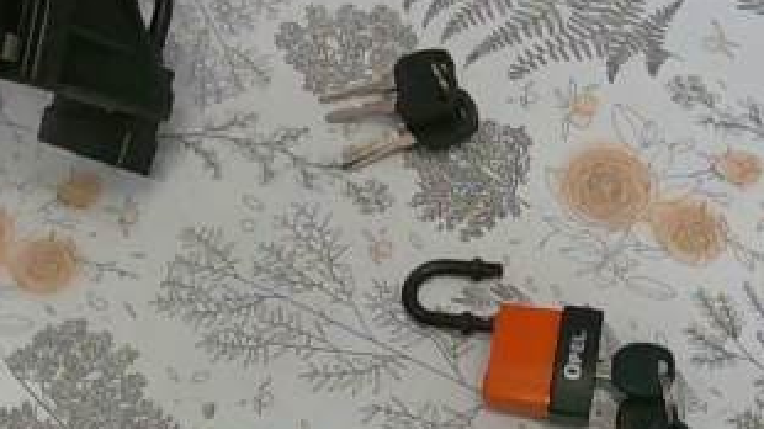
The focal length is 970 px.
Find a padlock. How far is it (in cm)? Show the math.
Pixel: (545, 353)
Endpoints: (486, 400), (531, 307)
Size in the image = √((531 - 486)² + (400 - 307)²) = 103 px
True size ≈ 4.1 cm
Depth = focal length · true size / size in the image = 970 · 4.1 / 103 = 38.6 cm
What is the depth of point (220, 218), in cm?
43.4
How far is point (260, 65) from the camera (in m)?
0.462
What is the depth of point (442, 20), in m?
0.461
